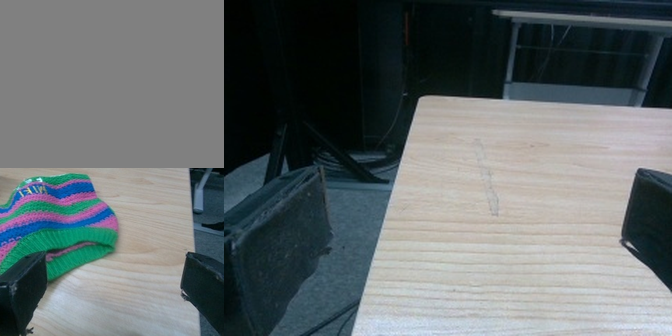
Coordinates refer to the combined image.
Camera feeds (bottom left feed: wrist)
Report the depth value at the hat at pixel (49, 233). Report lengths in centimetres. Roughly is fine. 16 cm, roughly.
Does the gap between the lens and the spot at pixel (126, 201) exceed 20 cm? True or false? true
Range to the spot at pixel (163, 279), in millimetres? 163 mm or so.
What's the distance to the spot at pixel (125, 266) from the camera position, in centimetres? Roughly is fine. Looks like 17 cm.
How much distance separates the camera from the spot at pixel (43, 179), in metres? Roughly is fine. 0.20 m from the camera.
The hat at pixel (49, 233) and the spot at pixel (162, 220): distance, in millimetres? Somewhere around 146 mm.
